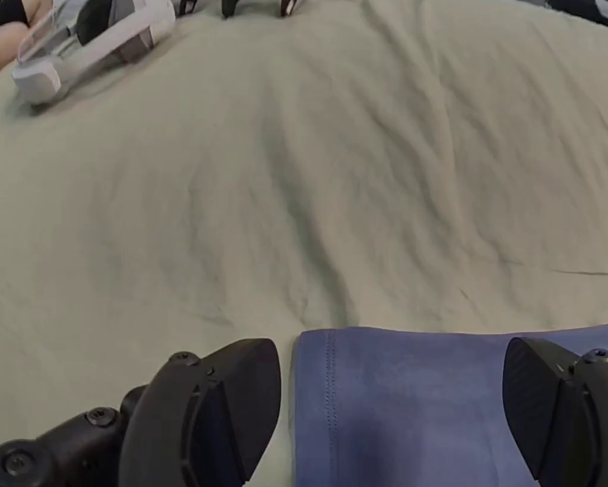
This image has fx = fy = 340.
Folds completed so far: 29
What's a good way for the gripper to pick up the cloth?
Pinch a fold or edge gently, then lift slowly.
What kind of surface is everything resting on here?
Everything is resting on a wrinkled, pale greenish-beige fabric that looks like a bed sheet.
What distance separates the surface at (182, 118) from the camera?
29.9 cm
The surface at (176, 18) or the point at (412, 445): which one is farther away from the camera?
the surface at (176, 18)
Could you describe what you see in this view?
A folded or flat piece of blue-purple cloth with a stitched edge lies on a wrinkled, pale greenish-beige fabric, between two dark gripper fingers. At the top left there is a white and black device beside a bit of bare skin, and a few dark items are cut off along the top edge.
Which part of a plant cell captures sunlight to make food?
The chloroplast
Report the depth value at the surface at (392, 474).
13.0 cm
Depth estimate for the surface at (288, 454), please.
14.5 cm
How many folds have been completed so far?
29 folds
